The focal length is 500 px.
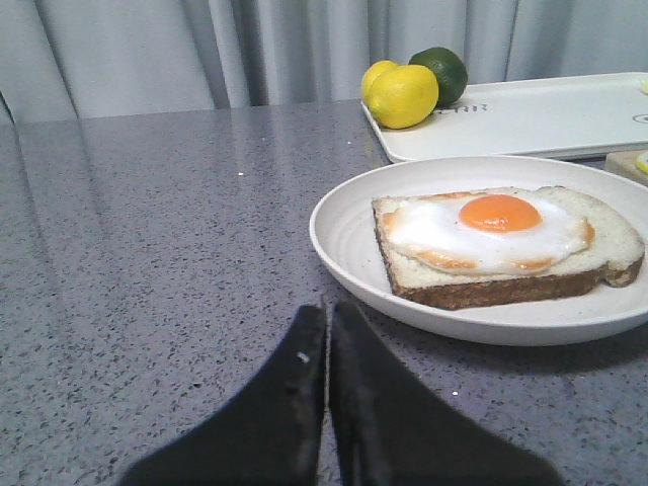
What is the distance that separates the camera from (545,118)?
1.789 feet

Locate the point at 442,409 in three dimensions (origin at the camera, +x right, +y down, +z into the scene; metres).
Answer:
(0.016, 0.026, 0.070)

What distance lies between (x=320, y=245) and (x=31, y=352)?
0.149 m

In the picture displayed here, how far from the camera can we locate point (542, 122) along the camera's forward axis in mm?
538

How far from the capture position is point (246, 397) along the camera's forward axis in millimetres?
73

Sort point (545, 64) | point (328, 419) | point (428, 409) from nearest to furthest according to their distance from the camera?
point (428, 409)
point (328, 419)
point (545, 64)

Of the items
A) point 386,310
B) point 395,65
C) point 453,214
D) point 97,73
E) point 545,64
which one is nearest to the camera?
point 386,310

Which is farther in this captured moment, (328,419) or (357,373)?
(328,419)

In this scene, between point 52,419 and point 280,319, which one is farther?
point 280,319

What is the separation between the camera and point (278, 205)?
379mm

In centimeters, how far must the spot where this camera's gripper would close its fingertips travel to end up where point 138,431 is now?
11.6

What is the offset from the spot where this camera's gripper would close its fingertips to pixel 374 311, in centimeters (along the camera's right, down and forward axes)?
(2.5, 1.1, 13.4)

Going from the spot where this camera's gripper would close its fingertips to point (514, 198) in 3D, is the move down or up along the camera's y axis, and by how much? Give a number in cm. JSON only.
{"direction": "up", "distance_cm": 4.6}

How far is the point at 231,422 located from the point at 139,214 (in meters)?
0.344

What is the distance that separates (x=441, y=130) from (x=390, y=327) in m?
0.326

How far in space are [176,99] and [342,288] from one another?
49.8 cm

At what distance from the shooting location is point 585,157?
41.8 centimetres

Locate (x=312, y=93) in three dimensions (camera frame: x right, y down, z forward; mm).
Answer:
(-18, -189, 733)

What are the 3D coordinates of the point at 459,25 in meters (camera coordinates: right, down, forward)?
(0.176, -0.258, 0.659)

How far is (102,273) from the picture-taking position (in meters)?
0.304

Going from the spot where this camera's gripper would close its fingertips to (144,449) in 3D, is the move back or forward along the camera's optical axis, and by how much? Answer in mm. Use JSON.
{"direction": "forward", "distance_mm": 70}

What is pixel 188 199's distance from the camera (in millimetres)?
400

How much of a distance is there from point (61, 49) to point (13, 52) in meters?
0.057

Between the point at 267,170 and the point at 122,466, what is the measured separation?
0.988ft

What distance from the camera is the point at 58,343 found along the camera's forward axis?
247mm

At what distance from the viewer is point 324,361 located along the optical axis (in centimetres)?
9.3

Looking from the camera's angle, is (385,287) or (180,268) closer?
(385,287)
